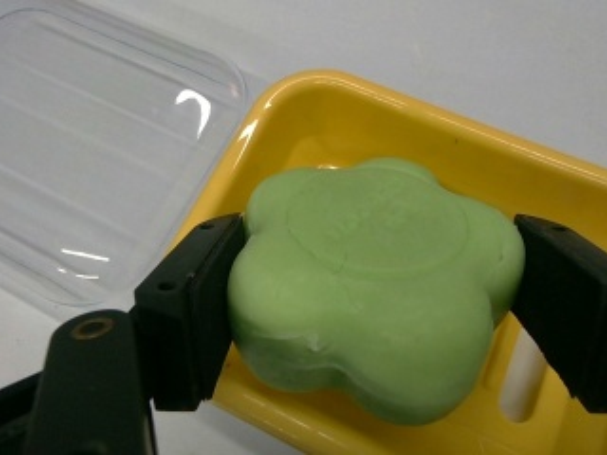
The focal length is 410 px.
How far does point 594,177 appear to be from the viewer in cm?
9.9

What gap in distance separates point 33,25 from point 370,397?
0.20 metres

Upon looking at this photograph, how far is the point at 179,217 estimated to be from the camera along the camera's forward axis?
0.15 metres

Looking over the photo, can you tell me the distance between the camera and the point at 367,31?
164 millimetres

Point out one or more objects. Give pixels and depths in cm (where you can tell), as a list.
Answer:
- clear lid (61,150)
- yellow dish (604,215): 10.5 cm
- green soap (376,285)

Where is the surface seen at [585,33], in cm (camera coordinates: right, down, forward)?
(11.1, -7.7, 15.2)

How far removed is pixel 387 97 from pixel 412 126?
10 millimetres

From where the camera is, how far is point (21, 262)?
15.1cm

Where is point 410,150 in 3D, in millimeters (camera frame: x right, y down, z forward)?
(32, -23, 120)

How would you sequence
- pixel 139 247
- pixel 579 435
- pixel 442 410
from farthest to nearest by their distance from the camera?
1. pixel 139 247
2. pixel 579 435
3. pixel 442 410

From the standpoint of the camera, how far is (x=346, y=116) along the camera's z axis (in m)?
0.12

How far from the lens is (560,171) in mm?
102

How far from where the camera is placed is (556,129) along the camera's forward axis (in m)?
0.14

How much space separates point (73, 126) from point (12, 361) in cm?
8.6

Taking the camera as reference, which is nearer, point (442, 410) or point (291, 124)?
point (442, 410)

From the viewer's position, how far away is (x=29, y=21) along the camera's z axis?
0.605 feet

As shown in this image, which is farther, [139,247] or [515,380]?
[139,247]

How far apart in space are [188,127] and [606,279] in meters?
0.14
